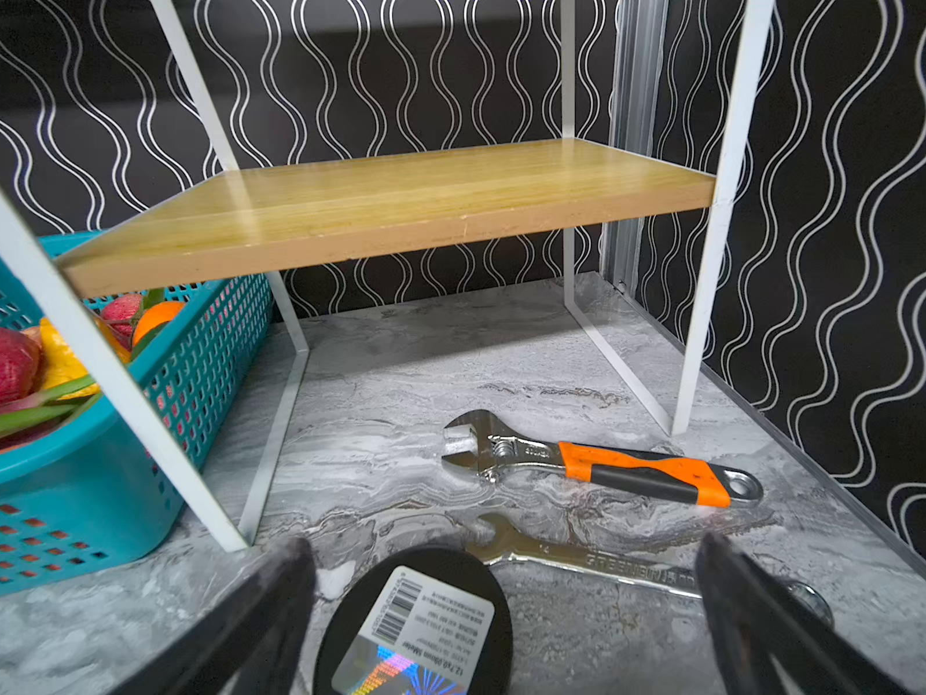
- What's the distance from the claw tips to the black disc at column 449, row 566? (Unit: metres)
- The gap is 0.114 metres.
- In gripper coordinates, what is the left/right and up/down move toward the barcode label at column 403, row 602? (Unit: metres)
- It's 0.047 metres to the left and 0.094 metres down in the gripper's frame.
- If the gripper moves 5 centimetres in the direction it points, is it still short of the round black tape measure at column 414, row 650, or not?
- nope
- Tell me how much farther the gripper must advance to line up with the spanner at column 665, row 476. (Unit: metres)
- Looks like 0.111 metres.
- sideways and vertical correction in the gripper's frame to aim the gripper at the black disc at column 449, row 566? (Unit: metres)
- The in-plane displacement from the gripper axis to the black disc at column 449, row 566 amounts to 0.027 metres to the left and 0.092 metres down.
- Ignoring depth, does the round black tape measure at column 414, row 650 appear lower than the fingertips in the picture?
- Yep.
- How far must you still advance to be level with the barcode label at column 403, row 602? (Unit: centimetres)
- Approx. 4.6 centimetres.
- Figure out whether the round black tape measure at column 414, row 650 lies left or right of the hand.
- That's left.
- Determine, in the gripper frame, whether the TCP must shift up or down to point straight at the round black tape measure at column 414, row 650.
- It's down in the gripper's frame.
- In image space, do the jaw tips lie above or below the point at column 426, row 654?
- The jaw tips appear above the point at column 426, row 654 in the frame.
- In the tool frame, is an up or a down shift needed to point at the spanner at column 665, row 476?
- To aim directly at the spanner at column 665, row 476, the end effector must shift, in its own frame, down.
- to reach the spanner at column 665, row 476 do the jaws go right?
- yep
